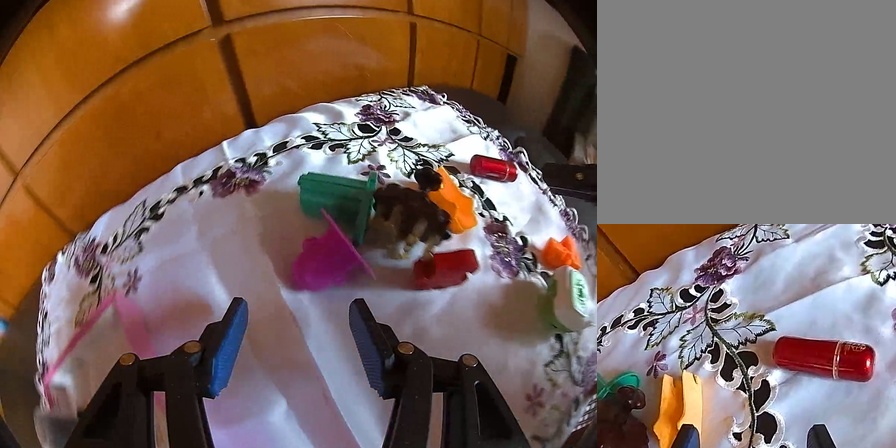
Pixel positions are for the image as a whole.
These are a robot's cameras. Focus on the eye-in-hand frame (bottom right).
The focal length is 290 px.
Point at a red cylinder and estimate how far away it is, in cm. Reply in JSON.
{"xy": [825, 358], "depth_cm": 18.7}
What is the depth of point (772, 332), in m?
0.241
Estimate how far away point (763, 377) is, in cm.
22.1
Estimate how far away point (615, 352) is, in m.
0.307
